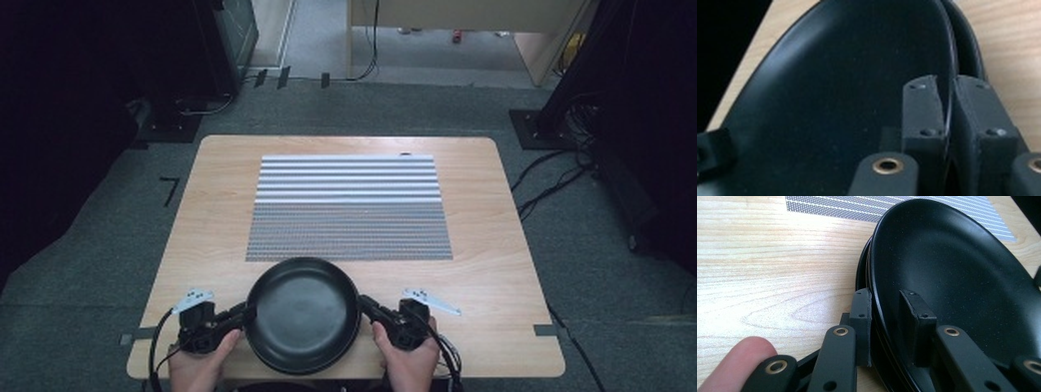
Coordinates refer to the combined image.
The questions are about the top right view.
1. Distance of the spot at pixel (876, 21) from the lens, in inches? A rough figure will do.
8 inches
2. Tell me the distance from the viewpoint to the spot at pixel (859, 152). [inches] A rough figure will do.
8 inches
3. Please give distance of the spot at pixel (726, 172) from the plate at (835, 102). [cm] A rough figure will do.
9 centimetres
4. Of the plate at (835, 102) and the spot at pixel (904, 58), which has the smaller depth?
The spot at pixel (904, 58)
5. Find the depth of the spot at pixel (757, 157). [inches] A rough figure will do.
10 inches
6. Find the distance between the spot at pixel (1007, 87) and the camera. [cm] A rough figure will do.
16 centimetres
